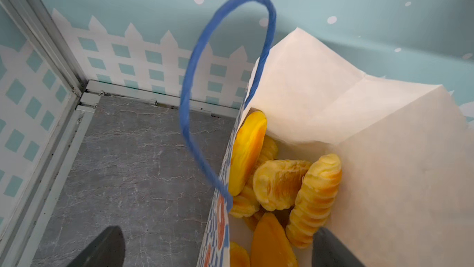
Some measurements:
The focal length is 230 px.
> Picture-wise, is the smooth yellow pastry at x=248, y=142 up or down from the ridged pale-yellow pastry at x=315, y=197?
up
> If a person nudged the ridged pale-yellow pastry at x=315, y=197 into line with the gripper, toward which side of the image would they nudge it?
left
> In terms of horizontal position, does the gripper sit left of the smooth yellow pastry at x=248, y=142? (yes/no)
yes
